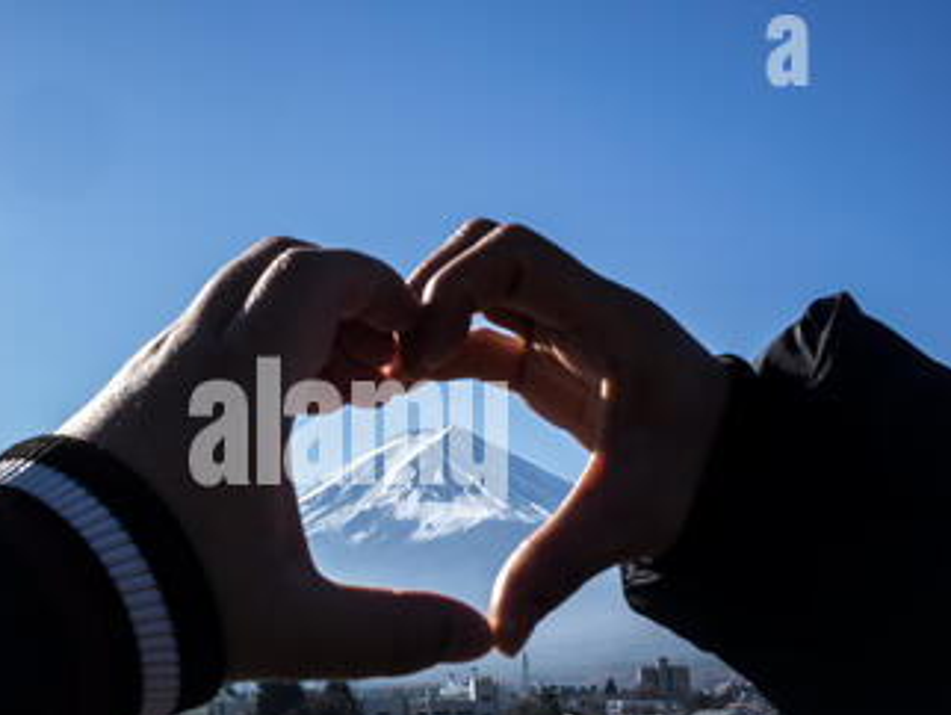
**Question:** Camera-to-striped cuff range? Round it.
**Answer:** 41 centimeters.

